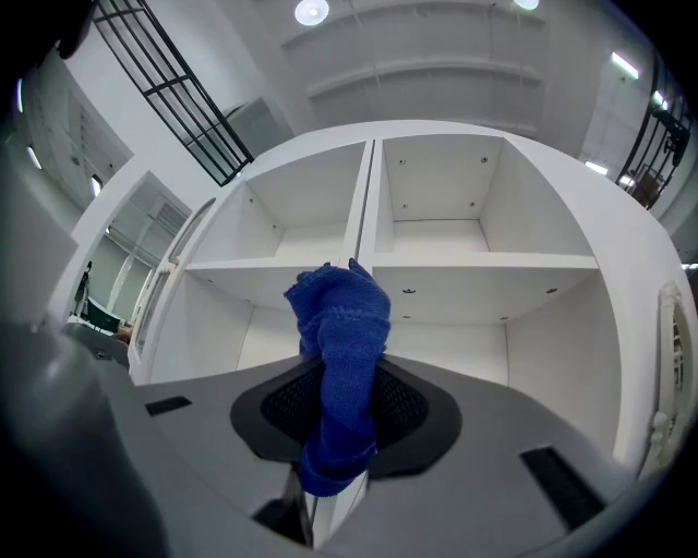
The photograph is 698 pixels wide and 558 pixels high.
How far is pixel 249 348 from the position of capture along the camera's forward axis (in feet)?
1.39

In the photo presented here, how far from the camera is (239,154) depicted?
71.41 inches

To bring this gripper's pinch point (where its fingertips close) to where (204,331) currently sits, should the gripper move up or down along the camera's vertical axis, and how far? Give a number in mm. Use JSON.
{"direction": "down", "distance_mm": 92}

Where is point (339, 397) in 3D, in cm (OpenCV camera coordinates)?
(-0.5, 6.7, 7.8)

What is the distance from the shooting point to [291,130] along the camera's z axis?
2.60 metres

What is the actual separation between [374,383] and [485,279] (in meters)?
0.14

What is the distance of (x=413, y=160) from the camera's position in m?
0.30

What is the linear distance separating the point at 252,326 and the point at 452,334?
0.54 metres

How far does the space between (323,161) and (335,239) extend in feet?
0.76

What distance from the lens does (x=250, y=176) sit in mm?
425

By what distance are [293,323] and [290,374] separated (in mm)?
376

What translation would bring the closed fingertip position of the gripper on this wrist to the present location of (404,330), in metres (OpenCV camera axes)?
(0.126, 0.068, 0.227)

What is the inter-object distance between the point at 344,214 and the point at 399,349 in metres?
0.42

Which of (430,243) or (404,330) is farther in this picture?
(430,243)

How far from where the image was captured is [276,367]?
0.254 ft

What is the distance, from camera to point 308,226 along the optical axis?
0.59 metres

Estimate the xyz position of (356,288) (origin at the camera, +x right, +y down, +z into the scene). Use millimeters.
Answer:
(4, 8, 94)

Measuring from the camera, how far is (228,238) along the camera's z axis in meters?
0.40

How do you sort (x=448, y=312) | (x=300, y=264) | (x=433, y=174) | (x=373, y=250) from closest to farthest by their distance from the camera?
(x=373, y=250) → (x=300, y=264) → (x=448, y=312) → (x=433, y=174)

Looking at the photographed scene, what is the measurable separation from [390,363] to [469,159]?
1.370ft

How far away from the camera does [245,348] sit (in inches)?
16.81

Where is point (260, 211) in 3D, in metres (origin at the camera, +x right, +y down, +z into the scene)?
(-0.299, -0.211, 0.503)

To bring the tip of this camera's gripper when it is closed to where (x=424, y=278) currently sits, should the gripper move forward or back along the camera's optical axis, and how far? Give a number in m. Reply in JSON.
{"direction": "forward", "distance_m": 0.041}

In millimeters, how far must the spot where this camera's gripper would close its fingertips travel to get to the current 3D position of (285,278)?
143

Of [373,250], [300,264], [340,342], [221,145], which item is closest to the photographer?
[340,342]

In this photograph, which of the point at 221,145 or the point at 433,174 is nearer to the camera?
the point at 433,174

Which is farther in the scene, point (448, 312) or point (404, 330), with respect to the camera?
point (404, 330)
